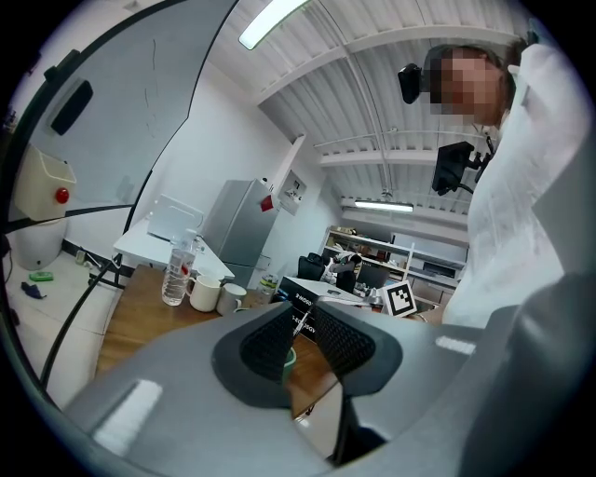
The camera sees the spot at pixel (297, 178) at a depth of 2.36 meters.
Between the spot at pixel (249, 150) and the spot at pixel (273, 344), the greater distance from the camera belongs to the spot at pixel (249, 150).
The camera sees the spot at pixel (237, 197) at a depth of 1.33 meters.
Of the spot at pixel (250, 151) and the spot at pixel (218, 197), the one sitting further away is the spot at pixel (250, 151).
